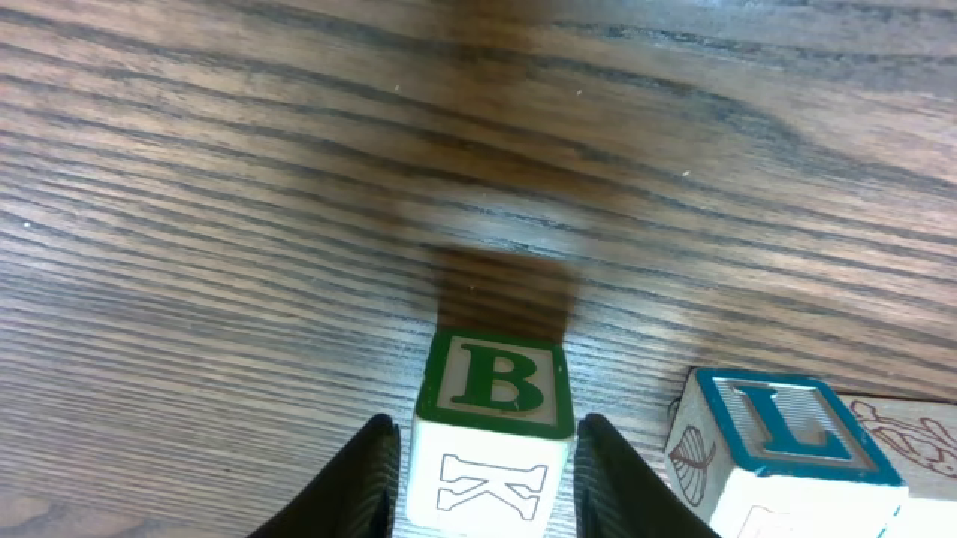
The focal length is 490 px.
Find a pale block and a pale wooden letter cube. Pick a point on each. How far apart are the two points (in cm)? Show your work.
Pale block: pixel (912, 426), depth ~ 10.2 cm
Pale wooden letter cube: pixel (494, 423), depth ~ 8.4 cm
Difference across the image ~ 9.0 cm
Depth difference = 10.2 - 8.4 = 1.8 cm
Distance = sqrt(difference across the image**2 + depth difference**2) = sqrt(9.0**2 + 1.8**2) = 9.2 cm
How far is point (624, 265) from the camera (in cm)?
10.2
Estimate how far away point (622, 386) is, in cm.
11.6
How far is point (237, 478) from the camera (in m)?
0.14
